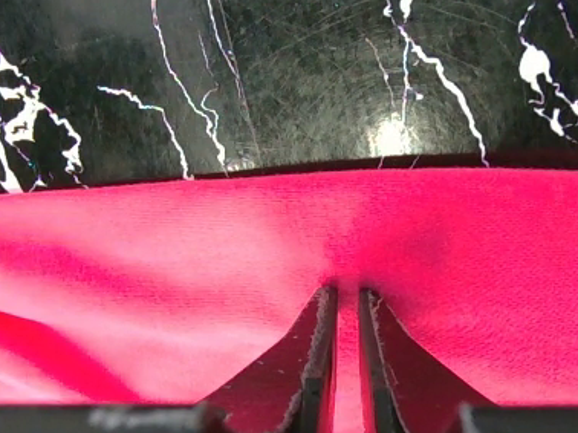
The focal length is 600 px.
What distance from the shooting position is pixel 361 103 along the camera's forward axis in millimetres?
134

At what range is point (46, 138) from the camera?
184 mm

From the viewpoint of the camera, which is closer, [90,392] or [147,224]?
[147,224]

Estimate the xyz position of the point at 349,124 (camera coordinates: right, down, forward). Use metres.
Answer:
(0.014, -0.021, 0.138)

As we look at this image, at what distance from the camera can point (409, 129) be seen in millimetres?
131

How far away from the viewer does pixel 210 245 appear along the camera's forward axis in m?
0.159

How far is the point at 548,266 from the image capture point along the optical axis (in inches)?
4.79

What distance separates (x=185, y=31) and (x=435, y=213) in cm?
7.5

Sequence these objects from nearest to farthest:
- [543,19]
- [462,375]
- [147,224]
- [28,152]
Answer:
[462,375], [543,19], [147,224], [28,152]

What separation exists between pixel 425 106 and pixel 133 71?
0.078m

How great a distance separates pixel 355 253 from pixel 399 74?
0.042 meters

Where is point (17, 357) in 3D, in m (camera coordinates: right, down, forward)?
(-0.085, 0.045, 0.198)

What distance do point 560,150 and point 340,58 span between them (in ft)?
0.169

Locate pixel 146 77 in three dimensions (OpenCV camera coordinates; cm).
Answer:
(-3.6, -3.6, 16.0)

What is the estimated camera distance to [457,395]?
81 mm

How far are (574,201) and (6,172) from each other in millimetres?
167

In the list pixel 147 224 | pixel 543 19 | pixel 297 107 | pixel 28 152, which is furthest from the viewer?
pixel 28 152

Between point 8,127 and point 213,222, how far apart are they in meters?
0.078

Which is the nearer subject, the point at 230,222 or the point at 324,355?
the point at 324,355

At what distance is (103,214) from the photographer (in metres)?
0.174

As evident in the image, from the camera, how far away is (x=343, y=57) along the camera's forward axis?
133 mm

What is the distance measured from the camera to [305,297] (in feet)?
0.497

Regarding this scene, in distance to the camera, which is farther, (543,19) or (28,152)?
(28,152)
